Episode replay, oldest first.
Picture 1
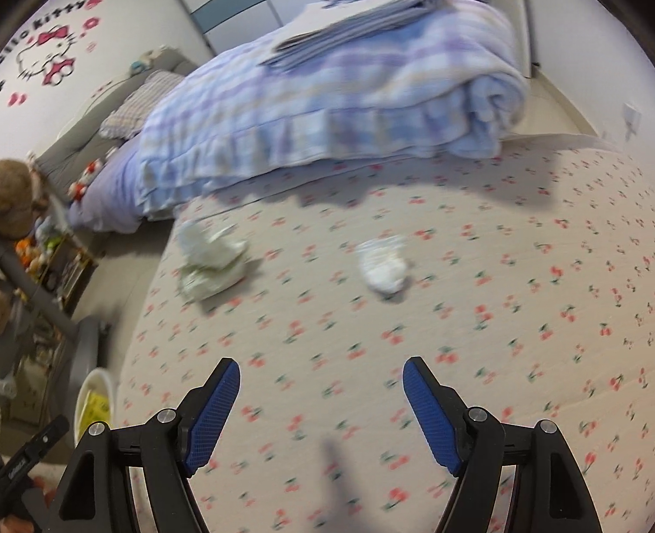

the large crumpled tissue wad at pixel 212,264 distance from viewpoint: 24.1 cm
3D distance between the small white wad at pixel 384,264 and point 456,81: 17.1 cm
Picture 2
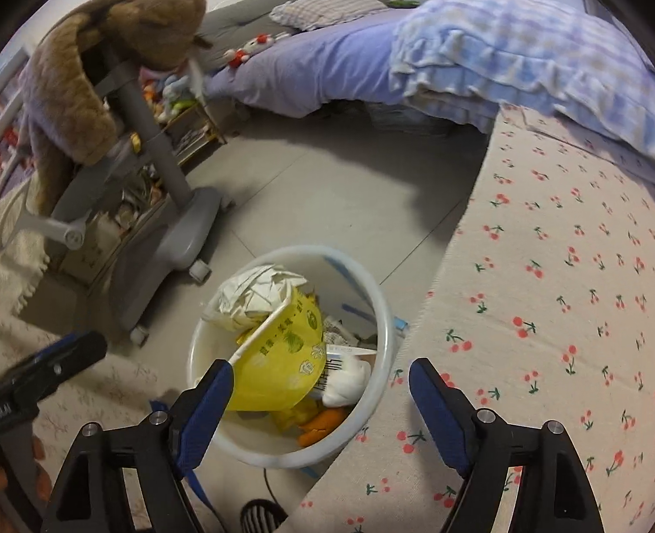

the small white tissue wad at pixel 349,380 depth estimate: 21.4 cm
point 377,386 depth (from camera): 14.6 cm
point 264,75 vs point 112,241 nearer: Point 264,75
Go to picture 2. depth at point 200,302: 69.9 cm
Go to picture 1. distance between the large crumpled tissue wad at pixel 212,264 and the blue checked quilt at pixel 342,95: 20.9 cm
